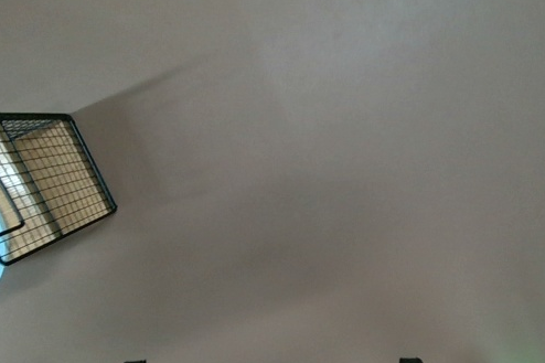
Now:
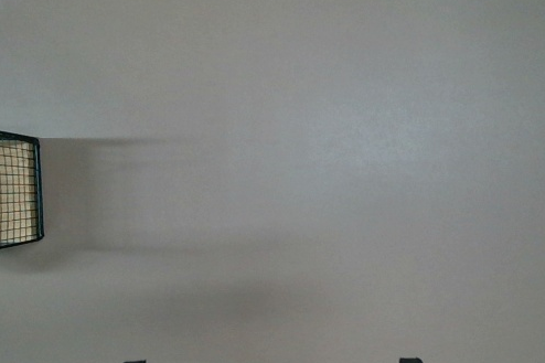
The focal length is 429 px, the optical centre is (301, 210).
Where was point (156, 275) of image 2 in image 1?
[236, 202]
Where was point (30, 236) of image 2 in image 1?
[105, 210]
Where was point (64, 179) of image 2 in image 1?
[111, 144]
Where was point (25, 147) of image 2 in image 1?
[63, 125]
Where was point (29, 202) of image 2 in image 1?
[90, 178]
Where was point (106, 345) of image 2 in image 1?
[217, 286]
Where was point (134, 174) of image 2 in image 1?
[175, 112]
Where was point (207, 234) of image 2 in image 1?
[270, 142]
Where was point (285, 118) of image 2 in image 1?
out of view
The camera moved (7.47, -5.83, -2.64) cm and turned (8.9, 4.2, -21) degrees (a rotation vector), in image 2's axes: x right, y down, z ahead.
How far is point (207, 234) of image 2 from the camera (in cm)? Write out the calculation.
Same point in image 1: (270, 142)
Lens distortion: small
With the camera's turn undone = (270, 142) rotated by (-8.9, -4.2, 21) degrees = (254, 195)
Shift in x = 254 − 207 = 47 px
Pixels from centre = 254 − 301 = -47 px
Depth = (focal length × move right − pixels from centre × move ahead) ÷ shift = (429 × 7.47 − (-47) × (-2.64)) ÷ 47 = (3204.63 − 124.08) ÷ 47 = 3080.55 ÷ 47 = 65.5 cm
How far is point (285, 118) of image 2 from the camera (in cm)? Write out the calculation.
Same point in image 1: out of view, so can't triangulate
Depth by eye ≈ 63.8 cm
